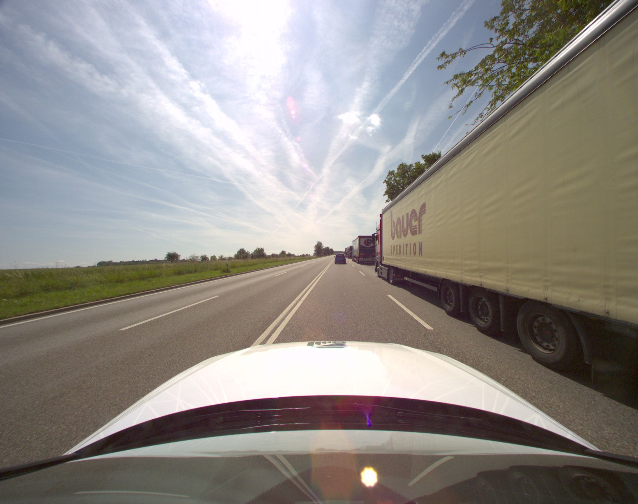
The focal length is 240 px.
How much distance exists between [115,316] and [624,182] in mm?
9419

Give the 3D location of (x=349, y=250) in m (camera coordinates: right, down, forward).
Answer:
(7.98, -0.15, 73.91)

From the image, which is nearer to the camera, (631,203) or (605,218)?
(631,203)

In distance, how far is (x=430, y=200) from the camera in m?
6.72

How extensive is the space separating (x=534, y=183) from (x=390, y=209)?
846 cm

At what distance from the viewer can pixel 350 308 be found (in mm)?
6633

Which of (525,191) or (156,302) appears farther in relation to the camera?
(156,302)

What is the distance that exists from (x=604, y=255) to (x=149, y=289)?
1303 centimetres

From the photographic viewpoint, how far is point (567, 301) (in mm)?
2785

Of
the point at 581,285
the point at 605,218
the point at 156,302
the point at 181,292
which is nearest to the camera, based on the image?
the point at 605,218

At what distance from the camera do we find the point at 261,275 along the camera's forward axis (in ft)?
58.0

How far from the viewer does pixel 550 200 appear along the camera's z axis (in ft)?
9.88

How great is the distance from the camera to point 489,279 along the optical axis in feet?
13.8

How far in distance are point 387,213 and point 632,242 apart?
10.3 metres

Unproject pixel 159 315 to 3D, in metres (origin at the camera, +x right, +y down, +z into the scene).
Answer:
(-4.32, 1.68, 6.29)

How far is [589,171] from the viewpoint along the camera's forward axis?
2.54 m

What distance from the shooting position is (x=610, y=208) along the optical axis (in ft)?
7.73

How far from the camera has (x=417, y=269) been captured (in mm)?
7818

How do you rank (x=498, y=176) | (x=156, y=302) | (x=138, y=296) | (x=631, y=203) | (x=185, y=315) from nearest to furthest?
(x=631, y=203) < (x=498, y=176) < (x=185, y=315) < (x=156, y=302) < (x=138, y=296)

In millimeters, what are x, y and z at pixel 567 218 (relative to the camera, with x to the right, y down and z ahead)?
(2866, -374, 2800)

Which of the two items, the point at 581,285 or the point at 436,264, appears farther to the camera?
the point at 436,264

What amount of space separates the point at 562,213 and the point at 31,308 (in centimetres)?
1174

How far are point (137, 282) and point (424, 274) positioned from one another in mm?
12983
